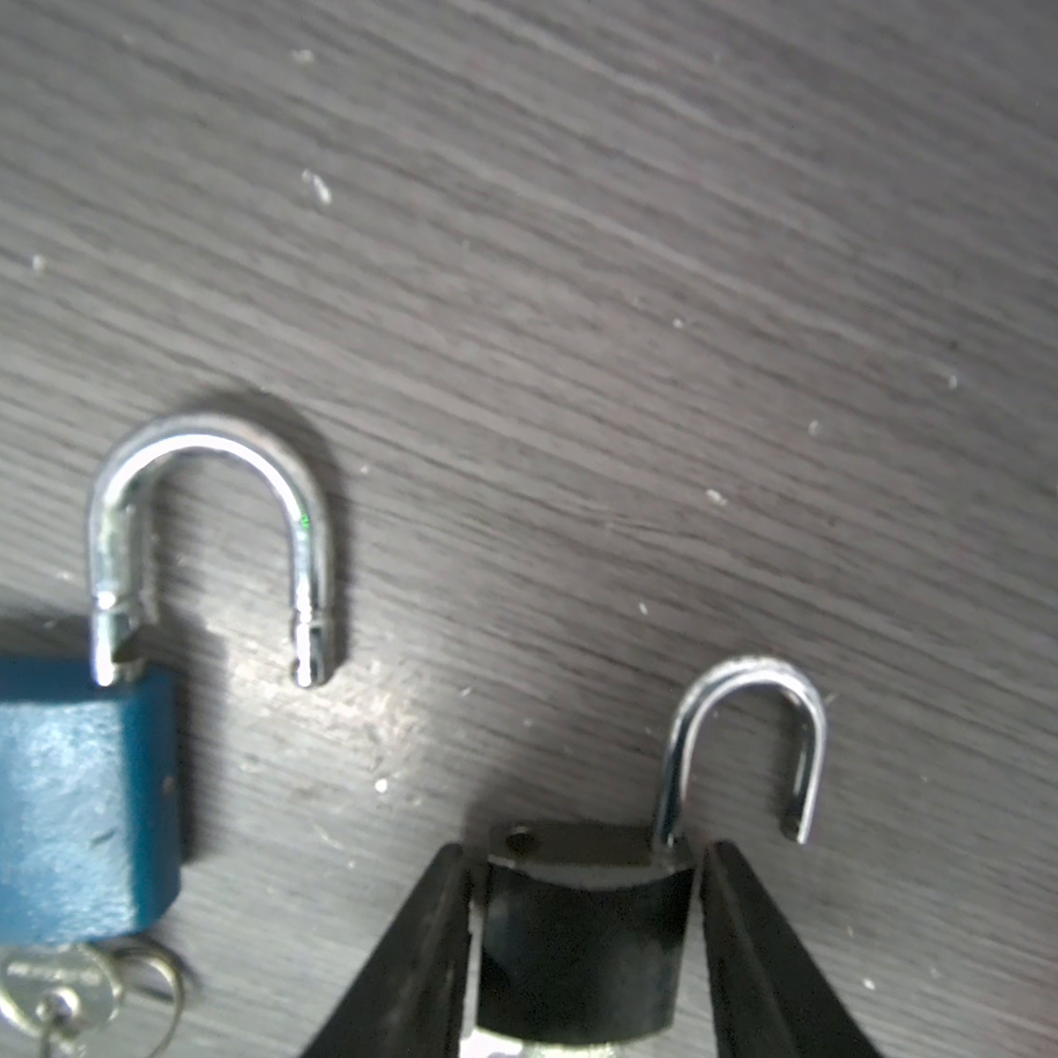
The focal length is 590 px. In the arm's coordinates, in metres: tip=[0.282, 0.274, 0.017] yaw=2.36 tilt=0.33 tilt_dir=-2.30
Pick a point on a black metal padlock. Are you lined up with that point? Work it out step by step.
Black metal padlock: pixel (589, 887)
Where the gripper would land: (583, 875)
Offset right in the picture ≈ 0.001 m
Offset up in the picture ≈ 0.006 m, after correcting for the viewing angle (in raw pixels, the point is below the landing spot)
Picture right, in the arm's axes = (cos(yaw), sin(yaw)) = (cos(2.36), sin(2.36)) = (-0.710, 0.704)
Picture up, in the arm's axes = (-sin(yaw), cos(yaw)) = (-0.704, -0.710)
Move = offset right × picture right + offset up × picture up = 0.001 × (-0.710, 0.704) + 0.006 × (-0.704, -0.710) = (-0.005, -0.004) m
Target = tip + move = (0.282, 0.274) + (-0.005, -0.004) = (0.277, 0.270) m
Distance to move = √((-0.005)² + (-0.004)²) = 0.006 m
Lined up (within 0.02 m)? 0.006 < 0.02, so yes
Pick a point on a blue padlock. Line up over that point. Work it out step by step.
Blue padlock: pixel (25, 795)
Where the gripper would land: (583, 875)
Offset right in the picture ≈ -0.075 m
Offset up in the picture ≈ 0.020 m
Picture right, in the arm's axes = (cos(yaw), sin(yaw)) = (cos(2.36), sin(2.36)) = (-0.710, 0.704)
Picture up, in the arm's axes = (-sin(yaw), cos(yaw)) = (-0.704, -0.710)
Move = offset right × picture right + offset up × picture up = -0.075 × (-0.710, 0.704) + 0.020 × (-0.704, -0.710) = (0.039, -0.067) m
Target = tip + move = (0.282, 0.274) + (0.039, -0.067) = (0.321, 0.207) m
Distance to move = √(0.039² + (-0.067)²) = 0.078 m
Lined up before the move (within 0.02 m)? 0.078 ≥ 0.02, so no
